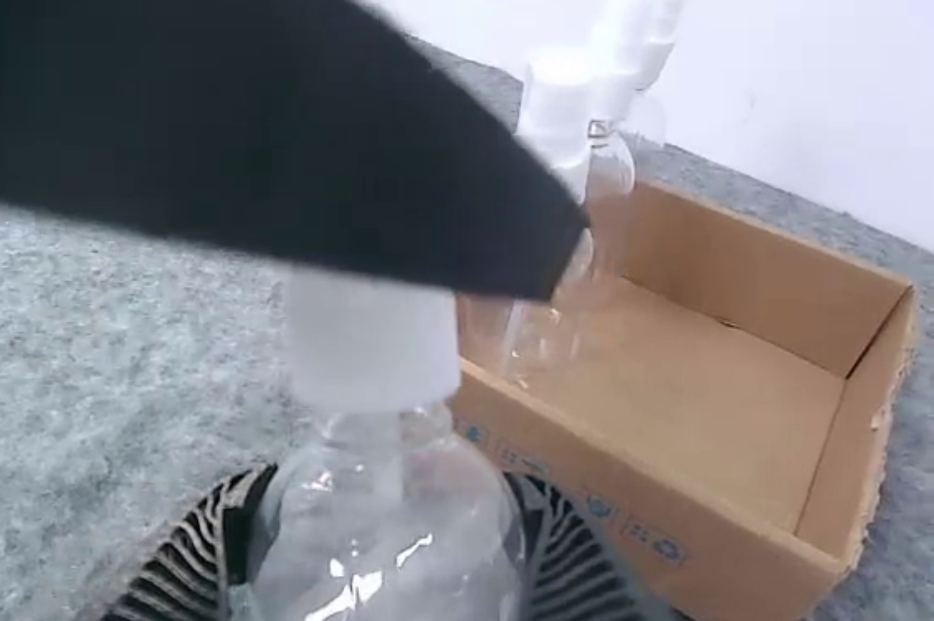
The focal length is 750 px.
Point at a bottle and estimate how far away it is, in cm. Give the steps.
Position in the image: (377, 610)
Opposite edges: (266, 496), (521, 534)
Size in pixels = sqrt((521 - 266)^2 + (534 - 496)^2) = 258 px
True size ≈ 3.9 cm
Depth = focal length * true size / size in pixels = 750 * 3.9 / 258 = 11.3 cm
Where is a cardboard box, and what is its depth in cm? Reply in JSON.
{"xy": [714, 425], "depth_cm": 29.1}
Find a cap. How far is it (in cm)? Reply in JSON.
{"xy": [369, 342], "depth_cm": 10.1}
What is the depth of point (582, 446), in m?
0.23
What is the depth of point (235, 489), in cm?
11.9
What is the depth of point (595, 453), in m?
0.23
